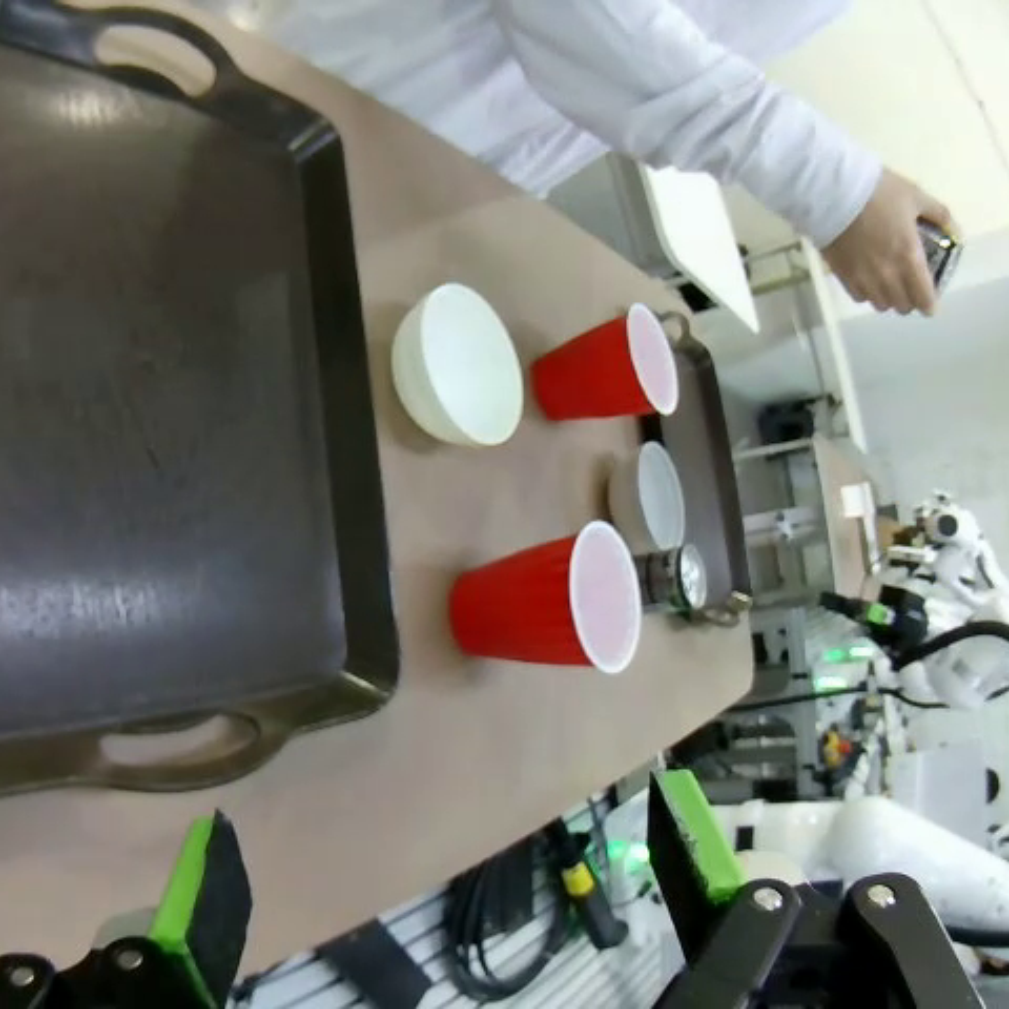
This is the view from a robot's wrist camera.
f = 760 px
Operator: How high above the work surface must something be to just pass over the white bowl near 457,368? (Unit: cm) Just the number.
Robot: 4.8
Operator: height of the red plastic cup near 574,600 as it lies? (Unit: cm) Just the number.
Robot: 10.1
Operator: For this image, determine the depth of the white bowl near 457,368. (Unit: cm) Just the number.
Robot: 49.2
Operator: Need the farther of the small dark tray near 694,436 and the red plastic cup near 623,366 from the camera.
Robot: small dark tray
